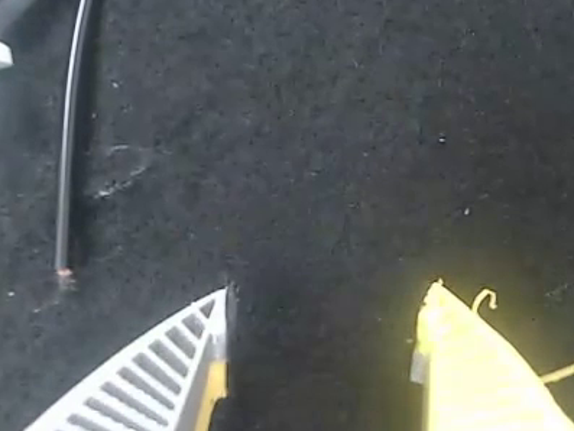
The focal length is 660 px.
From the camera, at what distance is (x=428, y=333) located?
114mm

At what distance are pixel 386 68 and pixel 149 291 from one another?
0.245 ft

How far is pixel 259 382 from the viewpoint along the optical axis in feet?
0.464

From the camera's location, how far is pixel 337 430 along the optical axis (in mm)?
144

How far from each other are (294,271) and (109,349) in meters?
0.042

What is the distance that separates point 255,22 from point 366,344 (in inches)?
3.04

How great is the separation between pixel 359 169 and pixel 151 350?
0.220 ft

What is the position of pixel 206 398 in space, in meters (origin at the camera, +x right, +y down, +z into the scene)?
(-0.013, 0.030, 0.107)

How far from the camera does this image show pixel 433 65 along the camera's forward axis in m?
0.158

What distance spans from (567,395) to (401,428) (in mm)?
42

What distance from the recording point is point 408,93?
6.12 inches

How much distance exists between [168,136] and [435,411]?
0.269 ft

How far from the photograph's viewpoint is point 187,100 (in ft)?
0.477

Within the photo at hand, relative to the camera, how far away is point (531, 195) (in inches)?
6.26

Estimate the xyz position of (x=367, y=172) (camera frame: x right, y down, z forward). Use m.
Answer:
(0.019, -0.010, 0.151)

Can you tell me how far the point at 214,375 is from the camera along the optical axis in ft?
0.363

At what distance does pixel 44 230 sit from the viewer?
0.448 feet

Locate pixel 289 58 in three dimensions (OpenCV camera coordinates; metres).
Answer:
(0.001, -0.036, 0.151)
